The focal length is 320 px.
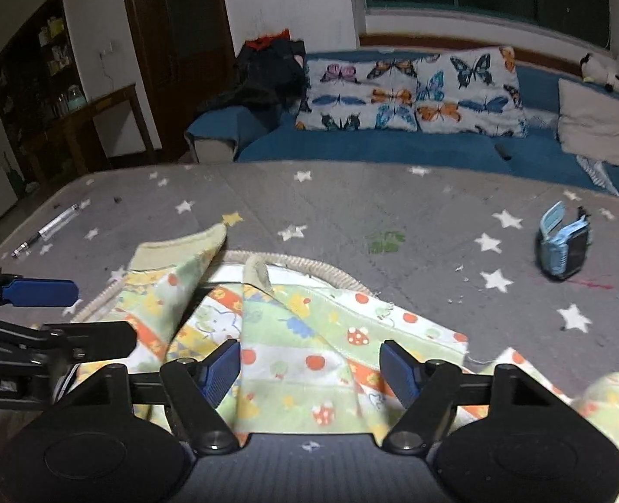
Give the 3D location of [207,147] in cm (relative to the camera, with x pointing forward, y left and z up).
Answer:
(129.0, 43.7, 45.1)

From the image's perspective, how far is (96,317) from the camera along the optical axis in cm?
24.8

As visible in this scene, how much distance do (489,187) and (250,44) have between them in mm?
1675

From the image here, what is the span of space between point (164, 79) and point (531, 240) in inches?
104.44

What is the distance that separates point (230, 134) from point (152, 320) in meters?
1.197

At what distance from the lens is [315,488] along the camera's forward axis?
0.137 ft

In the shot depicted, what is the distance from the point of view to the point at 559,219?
24.9 centimetres

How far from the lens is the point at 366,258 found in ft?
0.866

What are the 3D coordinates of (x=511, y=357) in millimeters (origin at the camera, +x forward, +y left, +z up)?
(168, -130, -66)

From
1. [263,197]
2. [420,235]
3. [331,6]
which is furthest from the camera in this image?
[331,6]

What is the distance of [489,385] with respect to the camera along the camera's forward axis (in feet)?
0.257

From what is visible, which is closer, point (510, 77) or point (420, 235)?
point (420, 235)

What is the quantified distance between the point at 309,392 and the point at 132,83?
9.260ft

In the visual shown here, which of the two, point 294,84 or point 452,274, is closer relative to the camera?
point 452,274

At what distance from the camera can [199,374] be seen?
91 millimetres

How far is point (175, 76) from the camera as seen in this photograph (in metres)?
2.039

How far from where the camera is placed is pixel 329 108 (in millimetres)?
1517

